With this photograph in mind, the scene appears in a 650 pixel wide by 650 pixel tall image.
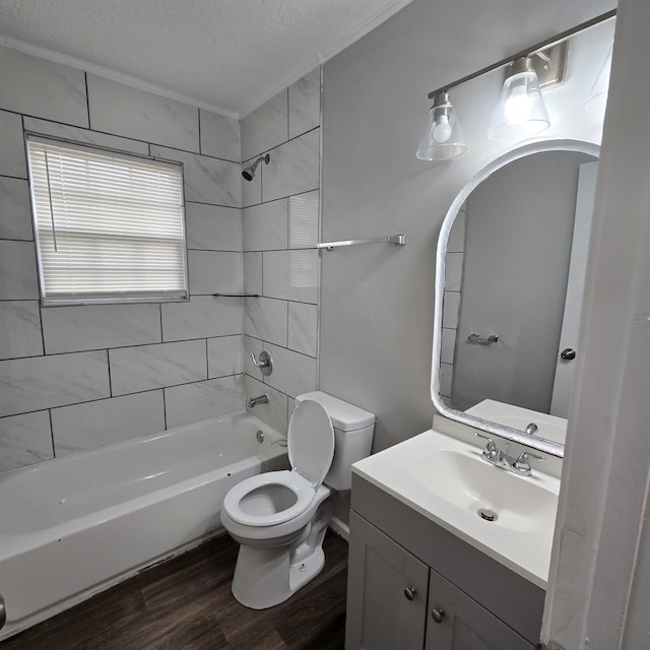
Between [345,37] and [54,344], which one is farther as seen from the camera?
[54,344]

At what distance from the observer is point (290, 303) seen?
2.24 meters

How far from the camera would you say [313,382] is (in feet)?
7.02

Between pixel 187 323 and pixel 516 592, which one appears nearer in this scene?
pixel 516 592

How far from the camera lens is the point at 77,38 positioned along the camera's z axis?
5.72 ft

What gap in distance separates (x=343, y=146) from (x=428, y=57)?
1.69ft

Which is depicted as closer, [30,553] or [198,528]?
[30,553]

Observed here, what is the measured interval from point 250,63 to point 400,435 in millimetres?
2056

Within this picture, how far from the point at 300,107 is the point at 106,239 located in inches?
53.7

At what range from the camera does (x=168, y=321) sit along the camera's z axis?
2.41 metres

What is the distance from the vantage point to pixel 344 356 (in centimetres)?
191

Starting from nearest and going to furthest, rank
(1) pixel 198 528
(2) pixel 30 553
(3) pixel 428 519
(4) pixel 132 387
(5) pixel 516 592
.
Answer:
(5) pixel 516 592 → (3) pixel 428 519 → (2) pixel 30 553 → (1) pixel 198 528 → (4) pixel 132 387

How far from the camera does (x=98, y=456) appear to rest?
223 centimetres

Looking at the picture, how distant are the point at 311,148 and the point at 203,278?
1.13m

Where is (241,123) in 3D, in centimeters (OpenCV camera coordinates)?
(-59, -141, 254)

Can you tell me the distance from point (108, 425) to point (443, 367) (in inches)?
80.8

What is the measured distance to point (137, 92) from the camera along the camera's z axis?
2.14m

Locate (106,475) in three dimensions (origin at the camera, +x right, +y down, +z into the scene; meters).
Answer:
(-1.37, 0.94, 2.27)

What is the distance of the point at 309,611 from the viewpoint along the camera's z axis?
1.59 m

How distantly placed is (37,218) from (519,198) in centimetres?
230

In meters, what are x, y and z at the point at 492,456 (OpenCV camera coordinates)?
(0.57, 0.45, 1.23)

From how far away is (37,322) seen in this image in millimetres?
1984

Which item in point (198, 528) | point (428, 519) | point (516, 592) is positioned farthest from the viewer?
point (198, 528)
